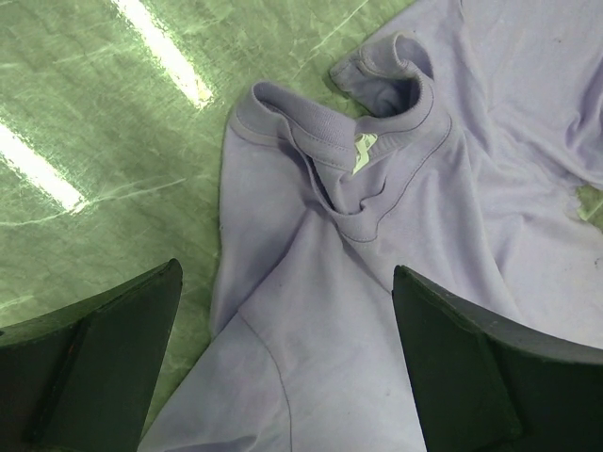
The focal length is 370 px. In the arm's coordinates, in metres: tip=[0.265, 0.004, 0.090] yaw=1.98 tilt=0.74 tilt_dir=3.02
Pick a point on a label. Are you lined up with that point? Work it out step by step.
Label: at (365, 140)
Spot straight below the gripper: (235, 226)
Gap right in the picture ~ 0.079 m
Gap up in the picture ~ 0.050 m
Picture right, in the arm's axes = (cos(yaw), sin(yaw)) = (cos(1.98), sin(1.98)) = (-0.398, 0.917)
Picture up, in the arm's axes = (-sin(yaw), cos(yaw)) = (-0.917, -0.398)
Move = gap right * picture right + gap up * picture up = 0.079 * (-0.398, 0.917) + 0.050 * (-0.917, -0.398) = (-0.077, 0.053) m
Goal = tip + move = (0.265, 0.004) + (-0.077, 0.053) = (0.188, 0.057) m
Distance to move = sqrt((-0.077)**2 + 0.053**2) = 0.093 m
Lined up (within 0.02 m)? 0.093 >= 0.02, so no
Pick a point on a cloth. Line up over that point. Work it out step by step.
Cloth: at (450, 184)
Spot straight below the gripper: (235, 226)
Gap right in the picture ~ 0.163 m
Gap up in the picture ~ 0.018 m
Picture right, in the arm's axes = (cos(yaw), sin(yaw)) = (cos(1.98), sin(1.98)) = (-0.398, 0.917)
Picture up, in the arm's axes = (-sin(yaw), cos(yaw)) = (-0.917, -0.398)
Move = gap right * picture right + gap up * picture up = 0.163 * (-0.398, 0.917) + 0.018 * (-0.917, -0.398) = (-0.081, 0.142) m
Goal = tip + move = (0.265, 0.004) + (-0.081, 0.142) = (0.184, 0.146) m
Distance to move = sqrt((-0.081)**2 + 0.142**2) = 0.163 m
Lined up already (within 0.02 m)? 0.163 >= 0.02, so no
